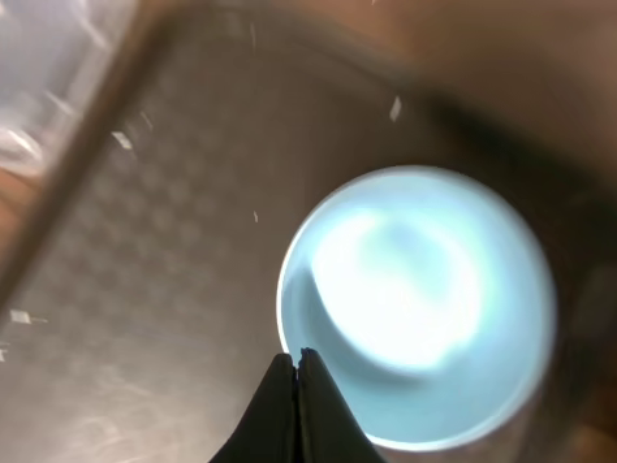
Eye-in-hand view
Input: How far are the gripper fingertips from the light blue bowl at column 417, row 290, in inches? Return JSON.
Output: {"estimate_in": 6.1}
